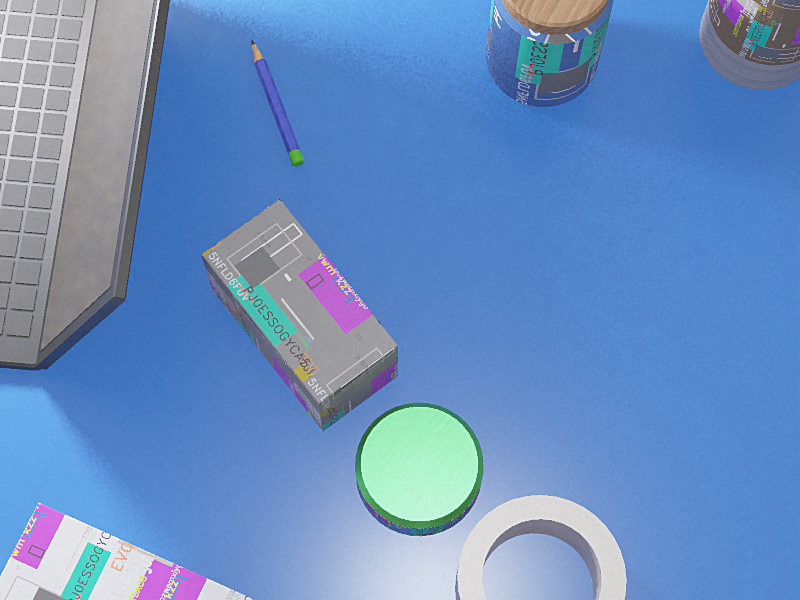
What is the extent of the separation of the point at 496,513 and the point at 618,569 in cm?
8.5

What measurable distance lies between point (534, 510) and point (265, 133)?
0.344 m

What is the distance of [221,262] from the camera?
111.3 cm

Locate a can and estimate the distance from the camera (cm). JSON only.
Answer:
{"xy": [419, 469], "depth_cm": 110.8}

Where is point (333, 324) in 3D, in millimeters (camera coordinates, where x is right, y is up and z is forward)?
(-43, -16, 1100)

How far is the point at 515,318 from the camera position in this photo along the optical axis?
1178 mm

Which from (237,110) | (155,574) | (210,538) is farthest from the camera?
(237,110)

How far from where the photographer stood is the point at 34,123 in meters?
1.211

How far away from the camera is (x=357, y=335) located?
1.097 metres

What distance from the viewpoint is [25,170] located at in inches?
47.21

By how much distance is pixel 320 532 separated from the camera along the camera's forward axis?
3.705ft

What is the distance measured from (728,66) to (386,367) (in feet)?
1.119

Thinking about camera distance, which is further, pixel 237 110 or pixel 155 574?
pixel 237 110

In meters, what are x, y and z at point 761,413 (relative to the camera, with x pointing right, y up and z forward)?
(0.248, -0.078, 1.157)

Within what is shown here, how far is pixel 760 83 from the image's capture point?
1225mm

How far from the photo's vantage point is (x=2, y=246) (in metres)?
1.181

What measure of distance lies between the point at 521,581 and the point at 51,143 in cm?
45.3

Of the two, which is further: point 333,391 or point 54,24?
point 54,24
